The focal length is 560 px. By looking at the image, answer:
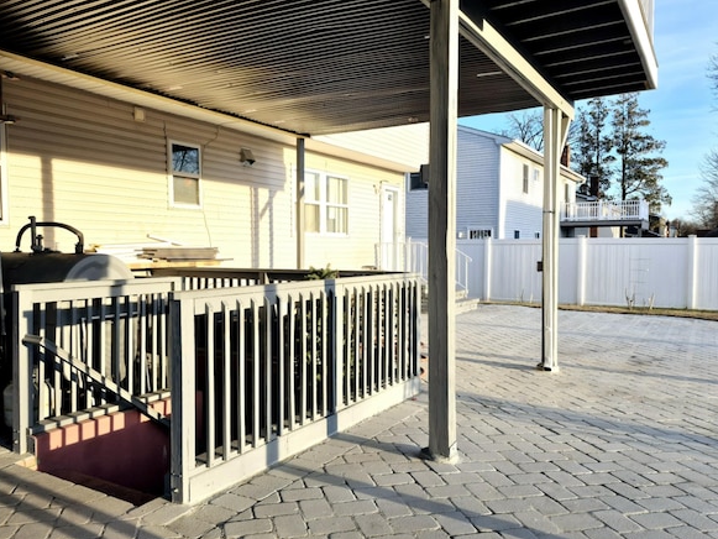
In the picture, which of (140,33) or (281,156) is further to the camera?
(281,156)

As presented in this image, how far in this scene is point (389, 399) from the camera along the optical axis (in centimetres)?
497

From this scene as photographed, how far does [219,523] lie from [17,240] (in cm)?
402

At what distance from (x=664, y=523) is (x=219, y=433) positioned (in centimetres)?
299

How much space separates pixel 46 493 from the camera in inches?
115

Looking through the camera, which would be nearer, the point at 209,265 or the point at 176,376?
the point at 176,376

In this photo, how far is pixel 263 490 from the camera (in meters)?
3.14

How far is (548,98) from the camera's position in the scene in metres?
5.99

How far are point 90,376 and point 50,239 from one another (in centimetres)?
365

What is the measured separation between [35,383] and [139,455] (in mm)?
1026

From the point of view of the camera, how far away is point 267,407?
11.4ft

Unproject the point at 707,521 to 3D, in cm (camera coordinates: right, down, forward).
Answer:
(178, 128, 286)

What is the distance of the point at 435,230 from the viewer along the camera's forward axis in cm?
372

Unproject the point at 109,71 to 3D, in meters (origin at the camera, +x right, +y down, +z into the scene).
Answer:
(-2.63, -2.09, 5.90)

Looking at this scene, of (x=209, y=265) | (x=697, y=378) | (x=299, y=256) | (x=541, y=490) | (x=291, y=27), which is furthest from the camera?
(x=299, y=256)

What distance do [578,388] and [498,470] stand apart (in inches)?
104

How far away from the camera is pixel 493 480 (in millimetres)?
3363

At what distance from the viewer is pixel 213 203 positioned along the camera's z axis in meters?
8.63

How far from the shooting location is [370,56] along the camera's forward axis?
5361 millimetres

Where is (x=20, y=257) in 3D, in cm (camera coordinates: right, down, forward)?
(-290, -10, 476)

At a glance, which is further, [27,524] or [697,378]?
[697,378]

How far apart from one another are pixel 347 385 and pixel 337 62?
3148 mm

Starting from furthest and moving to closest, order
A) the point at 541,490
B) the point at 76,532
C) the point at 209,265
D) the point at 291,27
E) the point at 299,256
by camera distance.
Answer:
the point at 299,256 → the point at 209,265 → the point at 291,27 → the point at 541,490 → the point at 76,532
